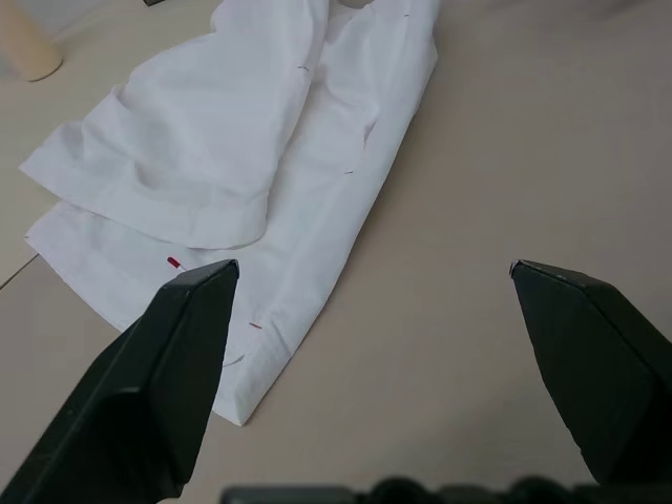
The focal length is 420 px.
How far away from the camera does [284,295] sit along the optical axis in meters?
0.218

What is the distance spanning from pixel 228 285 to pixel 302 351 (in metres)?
0.117

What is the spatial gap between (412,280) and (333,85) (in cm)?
17.4

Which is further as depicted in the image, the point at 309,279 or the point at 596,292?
the point at 309,279

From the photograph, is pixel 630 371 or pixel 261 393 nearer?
pixel 630 371

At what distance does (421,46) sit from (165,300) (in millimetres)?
274

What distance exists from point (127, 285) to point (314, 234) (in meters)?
0.117

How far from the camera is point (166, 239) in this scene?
25.4cm

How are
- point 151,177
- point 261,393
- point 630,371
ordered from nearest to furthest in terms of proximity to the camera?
1. point 630,371
2. point 261,393
3. point 151,177

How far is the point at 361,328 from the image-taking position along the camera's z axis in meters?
0.202

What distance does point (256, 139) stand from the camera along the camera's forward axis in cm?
27.7

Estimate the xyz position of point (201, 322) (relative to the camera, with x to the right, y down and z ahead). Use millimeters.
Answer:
(-24, 13, 75)

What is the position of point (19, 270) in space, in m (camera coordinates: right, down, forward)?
(-0.232, 0.012, 0.299)

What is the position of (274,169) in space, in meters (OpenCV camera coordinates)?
(-0.040, -0.054, 0.266)

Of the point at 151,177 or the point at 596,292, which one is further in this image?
the point at 151,177

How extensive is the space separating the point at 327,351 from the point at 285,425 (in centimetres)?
3.9

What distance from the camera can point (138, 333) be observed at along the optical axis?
0.065 metres

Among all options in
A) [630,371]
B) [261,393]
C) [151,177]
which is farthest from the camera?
[151,177]

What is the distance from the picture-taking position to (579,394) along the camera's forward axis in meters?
0.076

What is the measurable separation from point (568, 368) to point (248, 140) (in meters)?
0.246

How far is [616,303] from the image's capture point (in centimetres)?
7.3

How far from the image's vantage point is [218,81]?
1.024ft

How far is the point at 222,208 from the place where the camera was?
10.27 inches
